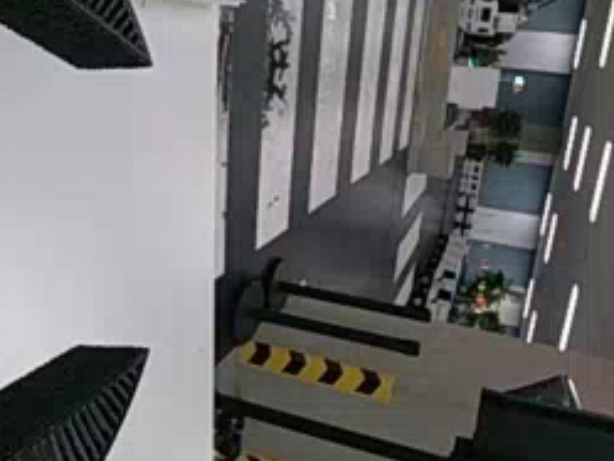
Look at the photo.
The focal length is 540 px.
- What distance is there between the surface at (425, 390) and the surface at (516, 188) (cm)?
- 1296.0 cm.
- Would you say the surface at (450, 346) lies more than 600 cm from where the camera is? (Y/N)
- N.
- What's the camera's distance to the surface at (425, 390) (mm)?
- 2571 mm.
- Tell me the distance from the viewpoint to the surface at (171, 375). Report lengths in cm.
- 69.2 cm.
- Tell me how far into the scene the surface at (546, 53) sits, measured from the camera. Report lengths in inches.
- 521.7 in.
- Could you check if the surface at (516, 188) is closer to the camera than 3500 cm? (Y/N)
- Y.
